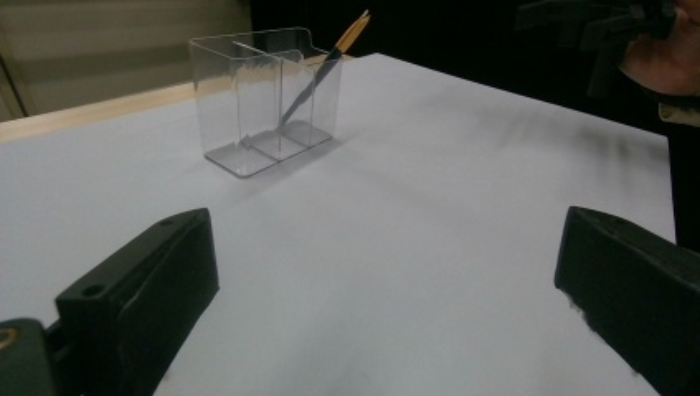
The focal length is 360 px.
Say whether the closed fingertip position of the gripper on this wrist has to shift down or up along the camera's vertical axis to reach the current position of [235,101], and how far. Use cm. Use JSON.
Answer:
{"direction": "up", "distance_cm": 8.0}

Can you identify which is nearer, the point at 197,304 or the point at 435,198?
the point at 197,304

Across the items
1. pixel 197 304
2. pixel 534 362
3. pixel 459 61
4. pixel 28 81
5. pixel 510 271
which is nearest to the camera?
pixel 197 304

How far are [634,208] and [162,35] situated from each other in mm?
1644

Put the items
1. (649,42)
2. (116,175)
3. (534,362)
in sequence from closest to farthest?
(534,362) → (116,175) → (649,42)

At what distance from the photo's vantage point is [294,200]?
0.292m

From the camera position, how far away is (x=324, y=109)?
354mm

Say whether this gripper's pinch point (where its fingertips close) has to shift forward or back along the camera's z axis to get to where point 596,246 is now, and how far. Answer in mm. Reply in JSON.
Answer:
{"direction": "back", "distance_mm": 43}

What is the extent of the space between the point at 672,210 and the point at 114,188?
1.646ft

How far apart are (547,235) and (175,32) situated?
1634 millimetres

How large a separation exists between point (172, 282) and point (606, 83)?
0.477 m

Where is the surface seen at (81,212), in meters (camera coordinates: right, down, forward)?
(-0.190, 0.010, 0.252)

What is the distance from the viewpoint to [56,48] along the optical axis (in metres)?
1.186

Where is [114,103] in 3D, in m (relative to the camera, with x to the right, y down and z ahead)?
(-0.294, -0.118, 0.443)

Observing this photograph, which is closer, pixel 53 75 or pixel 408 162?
pixel 408 162

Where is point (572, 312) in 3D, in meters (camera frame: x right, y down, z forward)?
(0.142, 0.074, 0.228)

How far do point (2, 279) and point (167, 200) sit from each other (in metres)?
0.102

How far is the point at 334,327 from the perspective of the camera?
7.86 inches

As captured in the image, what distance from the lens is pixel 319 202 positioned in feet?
0.963

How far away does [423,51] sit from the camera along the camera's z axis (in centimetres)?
97.9

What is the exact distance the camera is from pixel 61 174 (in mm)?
285

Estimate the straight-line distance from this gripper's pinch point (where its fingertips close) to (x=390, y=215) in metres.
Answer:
0.179

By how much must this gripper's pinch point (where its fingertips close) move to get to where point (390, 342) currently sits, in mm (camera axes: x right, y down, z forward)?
(12, 72, 83)

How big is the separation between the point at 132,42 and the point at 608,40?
1.556 metres

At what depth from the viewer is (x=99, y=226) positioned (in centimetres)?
24.2

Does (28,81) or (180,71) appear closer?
(28,81)

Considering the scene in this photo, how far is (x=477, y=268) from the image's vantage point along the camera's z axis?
25.2 cm
